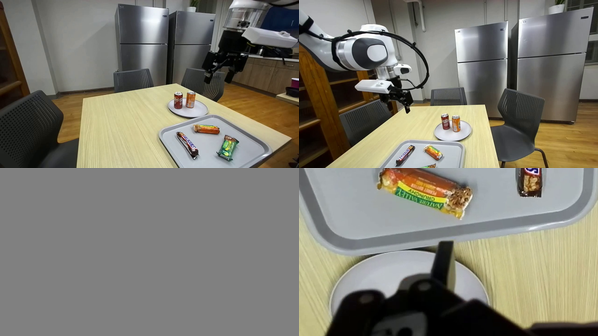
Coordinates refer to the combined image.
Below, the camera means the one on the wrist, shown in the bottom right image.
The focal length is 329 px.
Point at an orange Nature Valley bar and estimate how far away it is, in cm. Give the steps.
Position in the image: (424, 189)
Edges: (380, 171), (468, 204)
Span in pixels = sqrt((468 - 380)**2 + (204 - 171)**2) = 94 px
Physical span ~ 12.2 cm
Distance from the camera = focal length * physical span / span in pixels = 329 * 12.2 / 94 = 42.7 cm
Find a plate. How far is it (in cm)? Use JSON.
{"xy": [469, 282], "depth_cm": 54.4}
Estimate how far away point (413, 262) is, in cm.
51.8
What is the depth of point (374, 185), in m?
0.45
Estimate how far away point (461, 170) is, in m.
0.45
